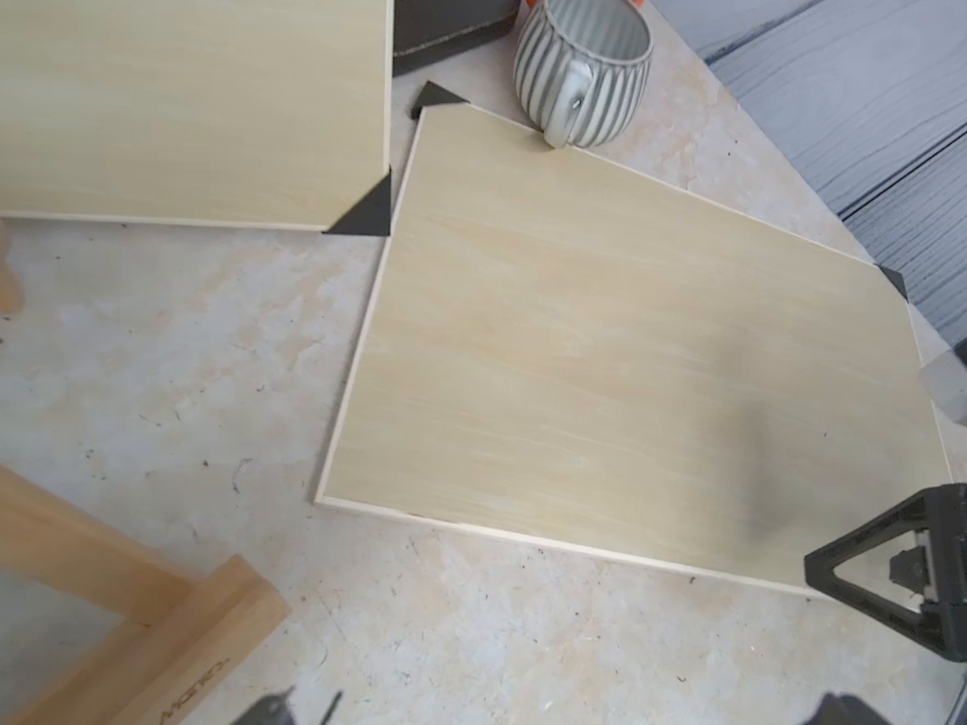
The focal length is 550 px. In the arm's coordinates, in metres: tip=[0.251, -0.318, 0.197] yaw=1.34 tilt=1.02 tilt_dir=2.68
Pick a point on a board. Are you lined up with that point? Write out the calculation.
Board: at (636, 374)
Where the gripper would land if lowered straight down: (399, 723)
Error right in the image ≈ 0.132 m
Error up in the image ≈ 0.191 m
Image right, in the arm's axes = (cos(yaw), sin(yaw)) = (cos(1.34), sin(1.34)) = (0.229, 0.973)
Image up, in the arm's axes = (-sin(yaw), cos(yaw)) = (-0.973, 0.229)
Move = error right × image right + error up × image up = 0.132 × (0.229, 0.973) + 0.191 × (-0.973, 0.229) = (-0.156, 0.172) m
New position = tip + move = (0.251, -0.318) + (-0.156, 0.172) = (0.095, -0.146) m
Length of the move = √((-0.156)² + 0.172²) = 0.232 m
Lined up (within 0.02 m)? 0.232 ≥ 0.02, so no
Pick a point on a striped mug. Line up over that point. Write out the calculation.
Striped mug: at (582, 60)
Where the gripper would land if lowered straight down: (399, 723)
Error right in the image ≈ 0.064 m
Error up in the image ≈ 0.361 m
Image right, in the arm's axes = (cos(yaw), sin(yaw)) = (cos(1.34), sin(1.34)) = (0.229, 0.973)
Image up, in the arm's axes = (-sin(yaw), cos(yaw)) = (-0.973, 0.229)
Move = error right × image right + error up × image up = 0.064 × (0.229, 0.973) + 0.361 × (-0.973, 0.229) = (-0.337, 0.145) m
New position = tip + move = (0.251, -0.318) + (-0.337, 0.145) = (-0.086, -0.173) m
Length of the move = √((-0.337)² + 0.145²) = 0.367 m
Lined up before the move (within 0.02 m)? 0.367 ≥ 0.02, so no
